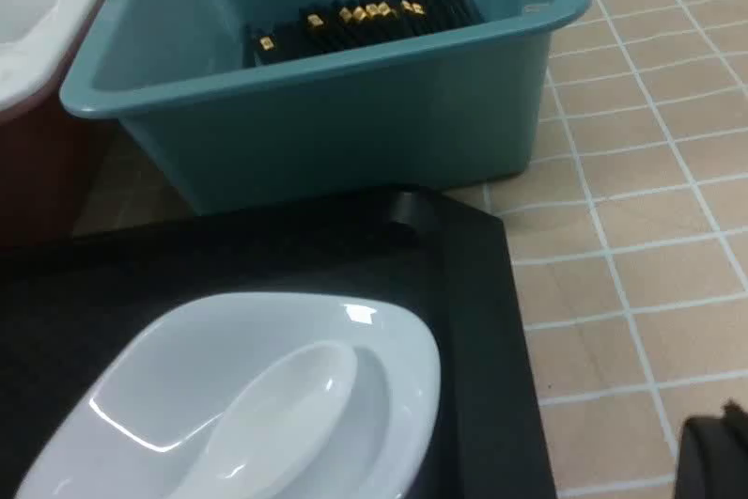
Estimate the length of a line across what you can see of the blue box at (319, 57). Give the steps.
Actual size ≈ 21.1 cm
Edge pixels: (79, 57), (547, 57)
Size in the image = 547 - 79 = 468 px
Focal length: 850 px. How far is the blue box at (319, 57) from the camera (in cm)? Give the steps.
Depth = focal length × actual size / size in the image = 850 × 21.1 / 468 = 38.3 cm
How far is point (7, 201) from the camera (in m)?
0.400
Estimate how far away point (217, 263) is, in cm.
39.7
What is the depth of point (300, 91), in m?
0.358
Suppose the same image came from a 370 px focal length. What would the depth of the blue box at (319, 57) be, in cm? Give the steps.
Depth = focal length × actual size / size in the image = 370 × 21.1 / 468 = 16.7 cm
